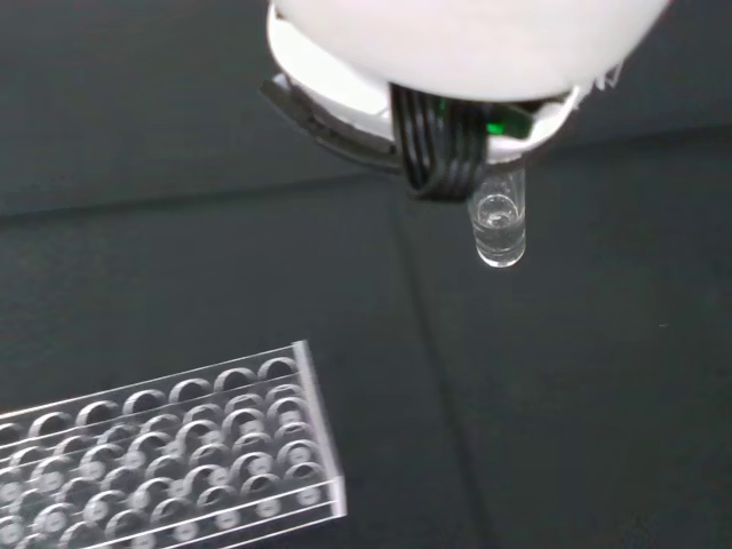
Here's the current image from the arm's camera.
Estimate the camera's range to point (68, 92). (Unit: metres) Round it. About 0.60 metres
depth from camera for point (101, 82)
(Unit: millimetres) About 606 millimetres
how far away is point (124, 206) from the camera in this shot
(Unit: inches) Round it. About 21 inches
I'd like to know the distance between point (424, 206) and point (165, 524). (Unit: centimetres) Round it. About 29 centimetres
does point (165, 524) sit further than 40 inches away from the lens No
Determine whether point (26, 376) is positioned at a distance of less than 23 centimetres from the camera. No
